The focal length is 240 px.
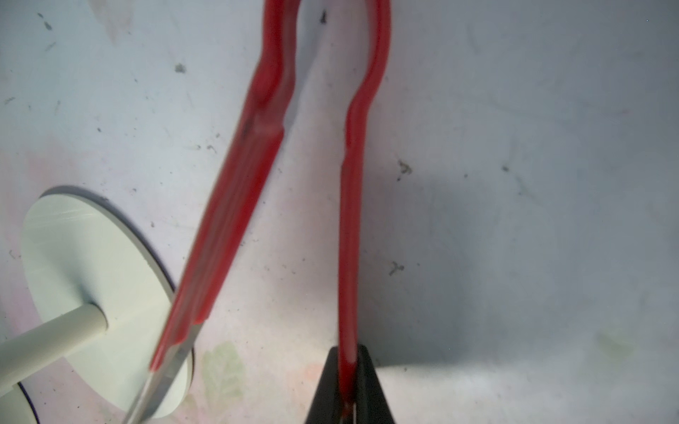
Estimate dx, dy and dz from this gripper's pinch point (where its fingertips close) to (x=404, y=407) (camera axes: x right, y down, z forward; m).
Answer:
(0.025, 0.021, 0.002)

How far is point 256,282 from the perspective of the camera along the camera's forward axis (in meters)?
0.106

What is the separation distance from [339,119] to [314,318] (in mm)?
74

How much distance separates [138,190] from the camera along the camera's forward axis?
11.5cm

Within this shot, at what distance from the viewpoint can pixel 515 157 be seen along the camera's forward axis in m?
0.066

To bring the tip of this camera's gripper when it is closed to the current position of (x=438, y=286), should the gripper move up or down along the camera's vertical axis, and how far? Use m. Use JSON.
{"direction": "up", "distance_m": 0.030}

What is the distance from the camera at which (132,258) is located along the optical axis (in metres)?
0.124

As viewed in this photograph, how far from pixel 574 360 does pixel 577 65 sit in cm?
7.9

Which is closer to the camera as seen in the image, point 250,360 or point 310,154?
point 310,154

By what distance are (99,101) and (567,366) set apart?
8.16 inches

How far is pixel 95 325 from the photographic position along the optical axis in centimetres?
13.9

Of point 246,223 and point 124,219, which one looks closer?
point 246,223

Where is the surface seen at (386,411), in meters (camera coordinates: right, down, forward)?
(0.011, 0.047, 0.063)

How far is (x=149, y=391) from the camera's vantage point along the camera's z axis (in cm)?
15.1

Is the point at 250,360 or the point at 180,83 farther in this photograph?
the point at 250,360

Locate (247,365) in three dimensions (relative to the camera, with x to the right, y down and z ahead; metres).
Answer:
(-0.048, 0.069, 0.121)

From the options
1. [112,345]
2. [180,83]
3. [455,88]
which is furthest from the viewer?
[112,345]

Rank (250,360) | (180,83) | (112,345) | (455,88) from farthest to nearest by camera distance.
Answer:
(112,345) > (250,360) > (180,83) > (455,88)

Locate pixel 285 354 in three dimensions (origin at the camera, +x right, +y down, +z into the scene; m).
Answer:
(-0.027, 0.058, 0.111)

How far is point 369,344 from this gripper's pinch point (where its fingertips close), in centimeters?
1.1

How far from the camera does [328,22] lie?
0.239ft

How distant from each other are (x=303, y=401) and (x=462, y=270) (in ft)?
0.314

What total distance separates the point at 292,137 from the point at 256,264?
0.173 ft

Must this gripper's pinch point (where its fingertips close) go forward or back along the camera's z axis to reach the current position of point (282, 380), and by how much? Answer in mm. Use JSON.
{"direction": "forward", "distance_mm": 21}

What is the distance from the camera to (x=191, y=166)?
10.2cm

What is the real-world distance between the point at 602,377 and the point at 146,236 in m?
0.189

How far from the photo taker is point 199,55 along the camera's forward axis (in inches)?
3.48
